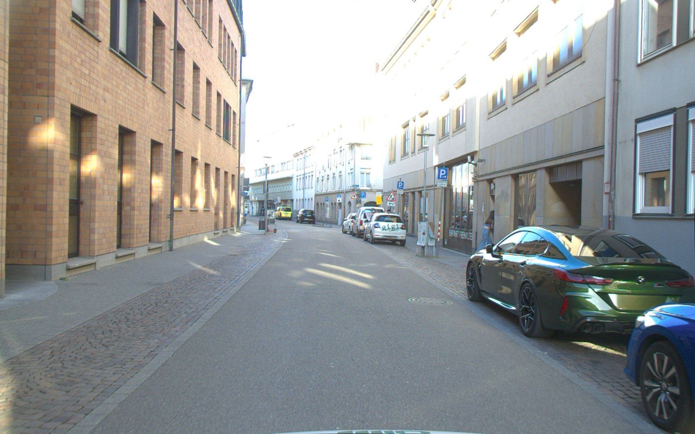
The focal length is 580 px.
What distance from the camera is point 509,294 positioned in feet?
32.4

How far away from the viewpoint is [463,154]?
26.3 m

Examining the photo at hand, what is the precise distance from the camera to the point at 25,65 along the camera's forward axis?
36.9 ft

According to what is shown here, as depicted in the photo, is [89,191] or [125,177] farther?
[125,177]

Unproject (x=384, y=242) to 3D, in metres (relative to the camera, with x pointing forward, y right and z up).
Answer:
(27.85, 1.47, -1.32)

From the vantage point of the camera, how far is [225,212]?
34502mm

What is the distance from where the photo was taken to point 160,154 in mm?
19573

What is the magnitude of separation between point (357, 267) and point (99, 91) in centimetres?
737

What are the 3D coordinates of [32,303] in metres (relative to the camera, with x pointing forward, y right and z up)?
(8.89, -4.87, -1.31)

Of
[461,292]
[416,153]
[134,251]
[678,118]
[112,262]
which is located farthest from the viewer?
[416,153]

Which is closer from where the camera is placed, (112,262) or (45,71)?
(45,71)

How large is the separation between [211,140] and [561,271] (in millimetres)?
23567

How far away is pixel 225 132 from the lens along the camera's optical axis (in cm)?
3440

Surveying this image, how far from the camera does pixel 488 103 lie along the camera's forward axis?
21.9m

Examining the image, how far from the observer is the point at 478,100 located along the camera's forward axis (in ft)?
76.0

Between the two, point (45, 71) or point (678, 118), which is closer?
point (678, 118)

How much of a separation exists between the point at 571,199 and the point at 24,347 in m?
13.4

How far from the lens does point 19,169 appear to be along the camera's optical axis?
11203mm

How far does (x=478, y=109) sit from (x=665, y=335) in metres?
19.3

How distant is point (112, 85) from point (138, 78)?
7.40 feet

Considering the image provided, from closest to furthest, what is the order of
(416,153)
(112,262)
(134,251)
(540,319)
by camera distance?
(540,319)
(112,262)
(134,251)
(416,153)

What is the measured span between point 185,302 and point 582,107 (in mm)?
9736

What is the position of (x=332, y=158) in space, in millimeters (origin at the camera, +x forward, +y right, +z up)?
(68219, -2393, 6168)
